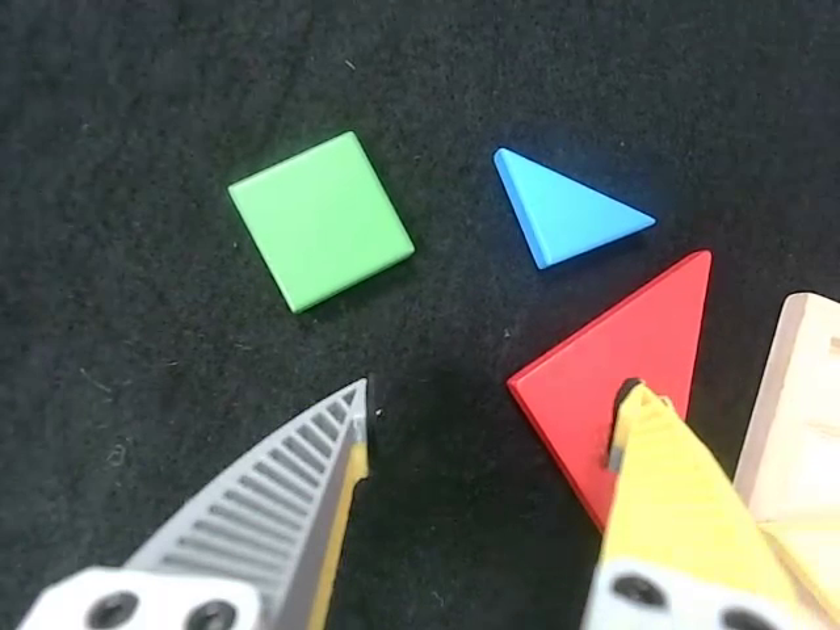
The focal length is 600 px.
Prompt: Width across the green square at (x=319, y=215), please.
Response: 1.4 in

